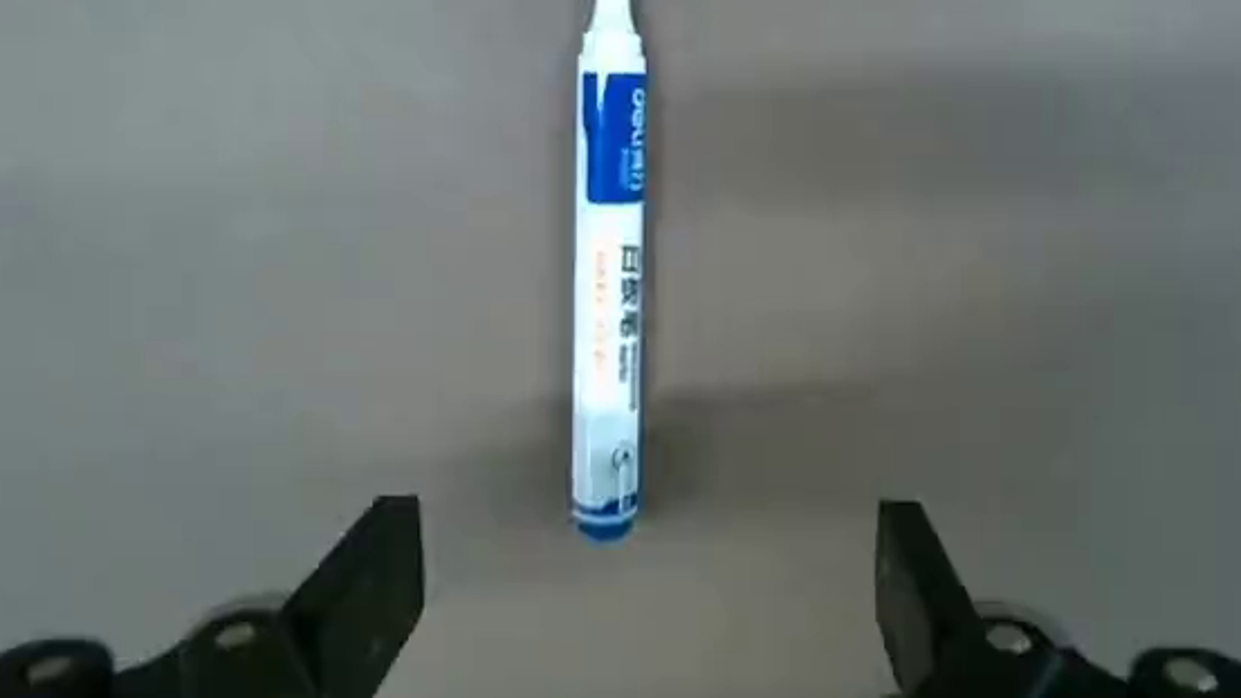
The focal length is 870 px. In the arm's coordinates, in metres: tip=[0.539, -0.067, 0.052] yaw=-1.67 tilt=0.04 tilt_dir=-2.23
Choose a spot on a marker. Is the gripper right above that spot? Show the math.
Marker: at (609, 277)
Going straight down, the gripper lands at: (661, 421)
Gap right in the picture ~ -0.011 m
Gap up in the picture ~ 0.036 m
Picture right, in the arm's axes = (cos(yaw), sin(yaw)) = (cos(-1.67), sin(-1.67)) = (-0.099, -0.995)
Picture up, in the arm's axes = (-sin(yaw), cos(yaw)) = (0.995, -0.099)
Move = gap right * picture right + gap up * picture up = -0.011 * (-0.099, -0.995) + 0.036 * (0.995, -0.099) = (0.037, 0.007) m
Goal = tip + move = (0.539, -0.067) + (0.037, 0.007) = (0.576, -0.060) m
Length of the move = sqrt(0.037**2 + 0.007**2) = 0.038 m
Lined up (within 0.02 m)? 0.038 >= 0.02, so no
